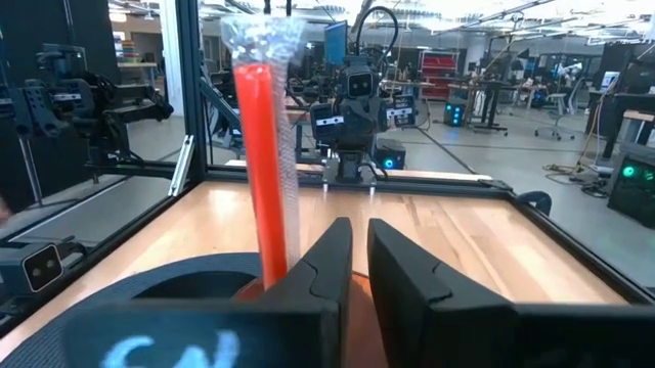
Based on the hand-eye camera, up or down to aim at the orange handle?
Up.
Based on this wrist cam shot, is the orange handle left of where the TCP is now?
Yep.
